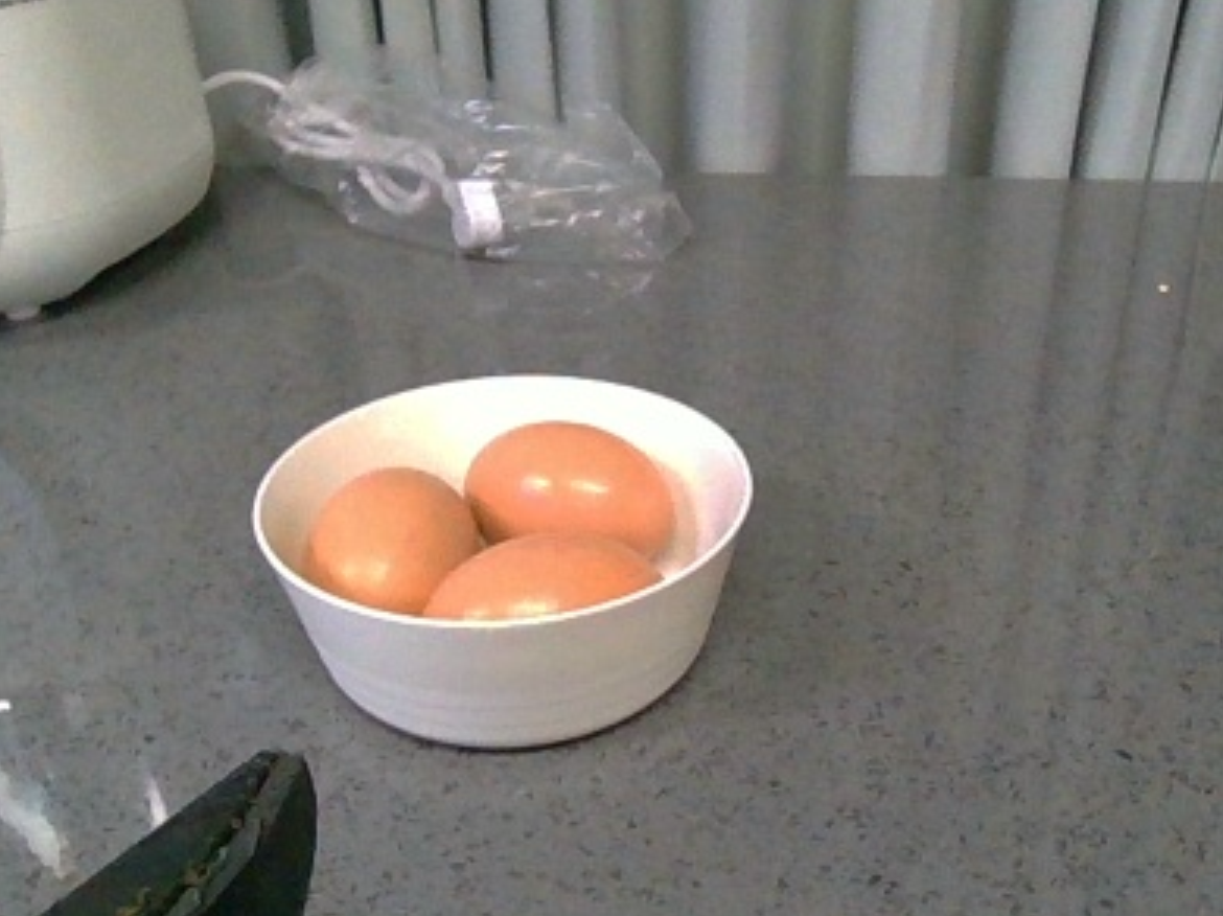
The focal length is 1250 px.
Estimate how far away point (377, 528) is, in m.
0.30
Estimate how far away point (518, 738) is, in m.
0.28
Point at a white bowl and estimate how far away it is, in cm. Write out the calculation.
Pixel: (512, 685)
Opposite edges: (271, 563), (729, 563)
Size in pixels = 729 - 271 = 458 px
Actual size: about 10.7 cm
Distance from the camera = focal length * actual size / size in pixels = 1250 * 10.7 / 458 = 29.2 cm
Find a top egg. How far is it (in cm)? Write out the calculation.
Pixel: (553, 475)
Opposite edges: (469, 475), (671, 495)
Size in pixels = sqrt((671 - 469)^2 + (495 - 475)^2) = 203 px
Actual size: about 5.5 cm
Distance from the camera = focal length * actual size / size in pixels = 1250 * 5.5 / 203 = 33.9 cm
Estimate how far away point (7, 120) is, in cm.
45.7
